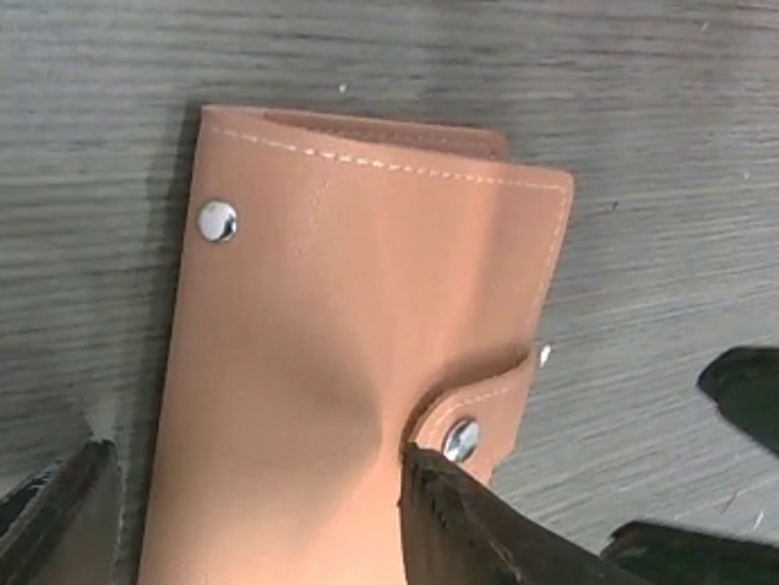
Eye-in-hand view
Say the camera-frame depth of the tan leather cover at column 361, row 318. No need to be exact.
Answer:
15 centimetres
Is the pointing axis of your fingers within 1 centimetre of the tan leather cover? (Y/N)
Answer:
N
